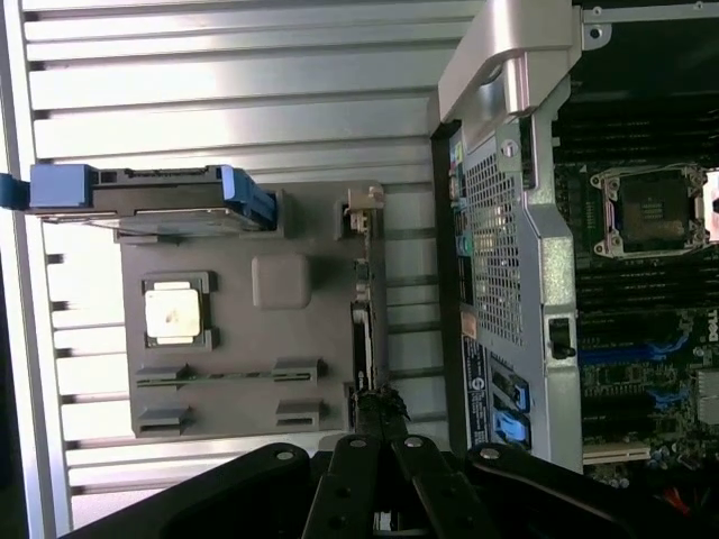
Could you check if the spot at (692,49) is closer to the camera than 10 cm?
No

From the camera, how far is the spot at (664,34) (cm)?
About 22.7 cm

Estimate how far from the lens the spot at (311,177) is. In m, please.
About 0.372 m

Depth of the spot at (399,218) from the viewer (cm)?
About 37.6 cm

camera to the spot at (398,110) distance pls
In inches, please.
About 14.6 in

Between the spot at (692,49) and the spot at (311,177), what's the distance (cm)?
About 26.6 cm

